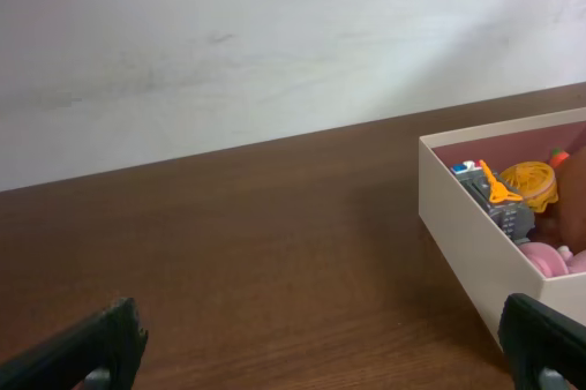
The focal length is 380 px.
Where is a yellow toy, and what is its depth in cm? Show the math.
Location: (530, 175)
Edge pixels: (519, 164), (554, 202)
Apparent size = √((554 − 519)² + (202 − 164)²) = 52 px
Actual size ≈ 4.4 cm
Depth = focal length × actual size ÷ apparent size = 380 × 4.4 ÷ 52 = 32.2 cm
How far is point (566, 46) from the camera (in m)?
0.633
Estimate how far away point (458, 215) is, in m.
0.297
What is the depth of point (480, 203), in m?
0.294
